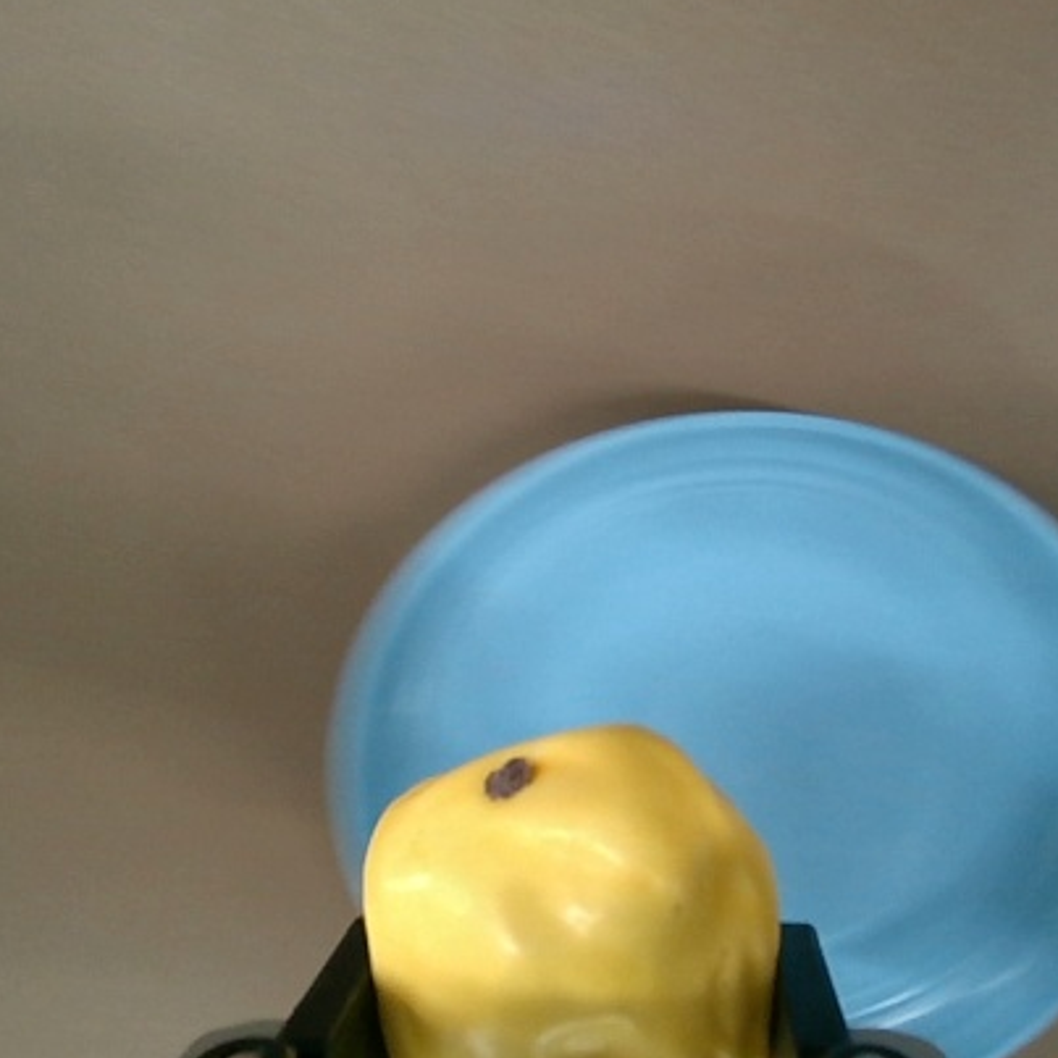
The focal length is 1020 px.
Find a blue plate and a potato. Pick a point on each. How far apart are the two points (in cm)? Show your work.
Blue plate: at (865, 649), depth ≈ 24.5 cm
Potato: at (573, 972), depth ≈ 13.0 cm
Gap across the image ≈ 7.1 cm
Depth gap = 24.5 − 13.0 = 11.5 cm
Total distance = √(gap across the image² + depth gap²) = √(7.1² + 11.5²) = 13.5 cm
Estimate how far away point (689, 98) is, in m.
0.217
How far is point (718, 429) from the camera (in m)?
0.222
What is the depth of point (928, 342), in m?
0.230
